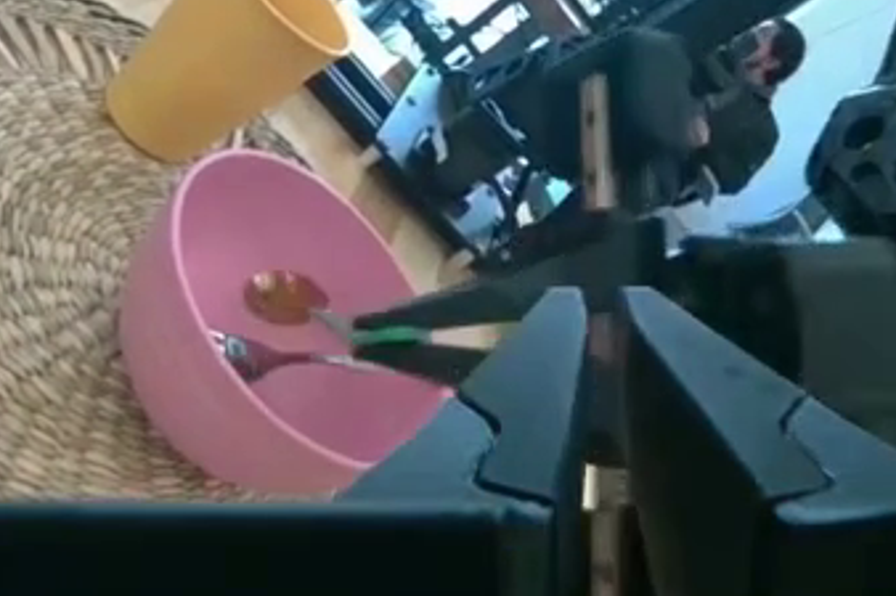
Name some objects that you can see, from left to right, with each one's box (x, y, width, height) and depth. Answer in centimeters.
- pink bowl: [119, 151, 329, 342], 39.0 cm
- metal spoon: [209, 331, 181, 50], 39.5 cm
- metal spoon: [244, 270, 85, 56], 40.9 cm

